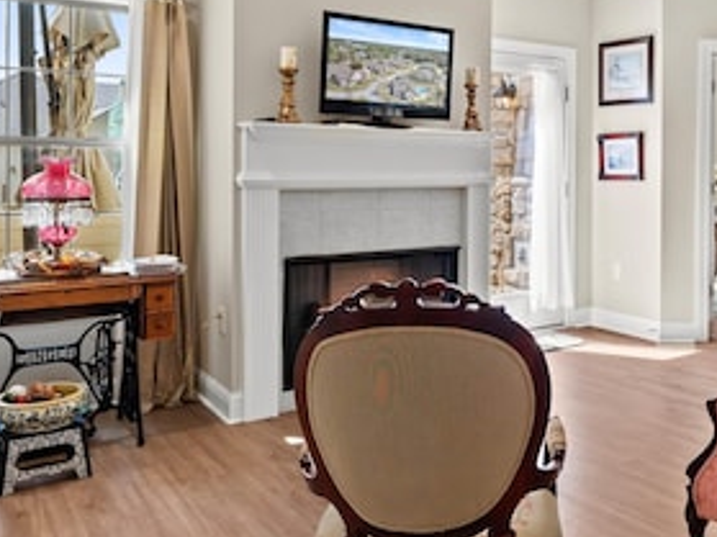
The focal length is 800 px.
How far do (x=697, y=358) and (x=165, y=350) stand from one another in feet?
11.0

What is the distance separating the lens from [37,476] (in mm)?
3656

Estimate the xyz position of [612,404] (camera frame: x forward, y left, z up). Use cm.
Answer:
(433, -141, -75)

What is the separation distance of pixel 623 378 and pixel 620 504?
1.84m

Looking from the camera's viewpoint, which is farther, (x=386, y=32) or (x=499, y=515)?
(x=386, y=32)

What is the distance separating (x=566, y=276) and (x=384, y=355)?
16.0ft

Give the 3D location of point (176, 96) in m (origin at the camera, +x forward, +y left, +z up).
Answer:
(4.43, 0.93, 0.92)

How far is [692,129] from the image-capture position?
17.8 ft

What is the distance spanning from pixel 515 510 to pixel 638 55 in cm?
470

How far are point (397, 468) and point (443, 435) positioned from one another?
12 cm

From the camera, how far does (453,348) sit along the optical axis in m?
1.59

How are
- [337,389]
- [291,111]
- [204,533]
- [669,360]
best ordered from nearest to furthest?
[337,389] < [204,533] < [291,111] < [669,360]

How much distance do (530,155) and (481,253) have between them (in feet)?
5.67

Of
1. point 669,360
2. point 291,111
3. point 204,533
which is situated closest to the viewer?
point 204,533

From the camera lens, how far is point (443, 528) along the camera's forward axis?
1.71 meters

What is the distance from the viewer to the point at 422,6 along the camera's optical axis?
15.2 ft

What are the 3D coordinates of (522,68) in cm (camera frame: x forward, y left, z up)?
(603, -129, 156)

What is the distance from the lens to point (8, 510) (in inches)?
135

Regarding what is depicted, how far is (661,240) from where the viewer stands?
5592 millimetres

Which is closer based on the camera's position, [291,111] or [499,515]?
[499,515]

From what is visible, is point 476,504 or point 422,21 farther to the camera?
point 422,21

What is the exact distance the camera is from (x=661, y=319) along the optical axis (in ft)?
18.5

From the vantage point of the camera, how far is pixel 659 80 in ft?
18.0
